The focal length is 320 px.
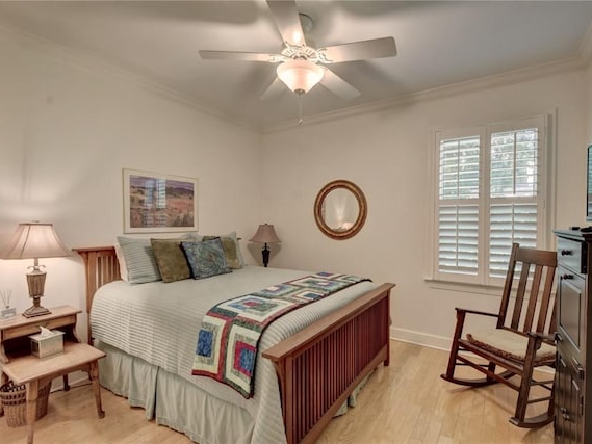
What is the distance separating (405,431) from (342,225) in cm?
229

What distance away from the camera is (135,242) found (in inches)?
110

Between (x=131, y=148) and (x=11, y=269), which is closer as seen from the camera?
(x=11, y=269)

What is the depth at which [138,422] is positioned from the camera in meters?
2.12

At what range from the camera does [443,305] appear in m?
3.22

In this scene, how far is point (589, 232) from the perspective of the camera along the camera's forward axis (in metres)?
1.17

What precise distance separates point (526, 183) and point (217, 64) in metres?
2.91

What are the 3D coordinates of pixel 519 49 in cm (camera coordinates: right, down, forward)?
(175, -135, 242)

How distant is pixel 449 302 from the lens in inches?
125

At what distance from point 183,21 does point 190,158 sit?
5.45 ft

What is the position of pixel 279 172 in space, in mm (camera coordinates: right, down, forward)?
(-228, -703, 4465)

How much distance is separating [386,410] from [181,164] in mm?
3012

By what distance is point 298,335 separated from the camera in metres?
1.69

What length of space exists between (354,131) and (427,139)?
0.87 m

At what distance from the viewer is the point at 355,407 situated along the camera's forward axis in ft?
7.35

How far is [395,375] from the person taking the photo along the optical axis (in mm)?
2680

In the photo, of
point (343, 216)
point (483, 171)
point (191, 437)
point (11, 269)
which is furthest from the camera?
point (343, 216)

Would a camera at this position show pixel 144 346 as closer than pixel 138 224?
Yes

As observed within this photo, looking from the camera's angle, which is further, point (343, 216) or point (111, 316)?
point (343, 216)

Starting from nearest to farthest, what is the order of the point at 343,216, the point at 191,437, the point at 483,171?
1. the point at 191,437
2. the point at 483,171
3. the point at 343,216

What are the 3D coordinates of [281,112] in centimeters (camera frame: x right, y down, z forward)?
(-18, -136, 395)

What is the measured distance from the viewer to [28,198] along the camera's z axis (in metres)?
2.40

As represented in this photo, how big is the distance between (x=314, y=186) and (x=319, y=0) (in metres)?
2.39
